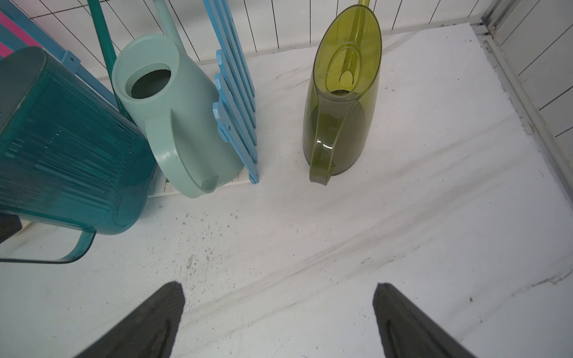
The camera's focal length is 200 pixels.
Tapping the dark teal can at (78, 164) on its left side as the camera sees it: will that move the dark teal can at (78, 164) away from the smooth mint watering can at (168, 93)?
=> No
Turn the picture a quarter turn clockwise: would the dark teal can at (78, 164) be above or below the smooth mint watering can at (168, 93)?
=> Above
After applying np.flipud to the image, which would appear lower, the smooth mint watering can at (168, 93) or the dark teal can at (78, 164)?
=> The smooth mint watering can
